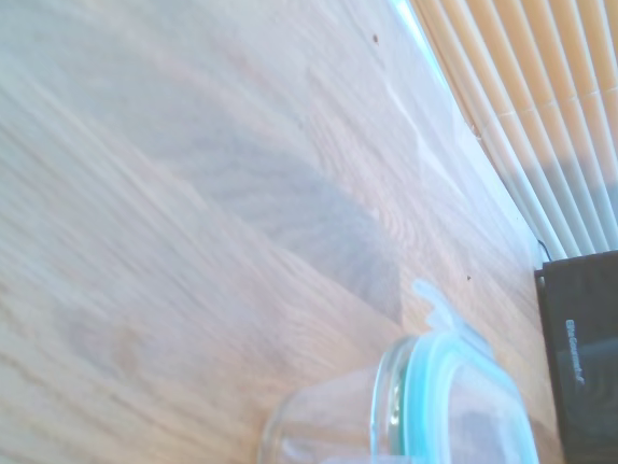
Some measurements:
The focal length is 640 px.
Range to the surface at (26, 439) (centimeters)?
13.2 centimeters, roughly.
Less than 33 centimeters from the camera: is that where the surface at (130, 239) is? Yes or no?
yes
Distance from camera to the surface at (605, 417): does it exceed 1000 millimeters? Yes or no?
no
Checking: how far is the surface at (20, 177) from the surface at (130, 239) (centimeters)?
Just about 3.4 centimeters.
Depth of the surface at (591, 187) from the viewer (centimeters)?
I'd estimate 84.7 centimeters.
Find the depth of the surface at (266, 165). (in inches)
It's about 9.7 inches away.
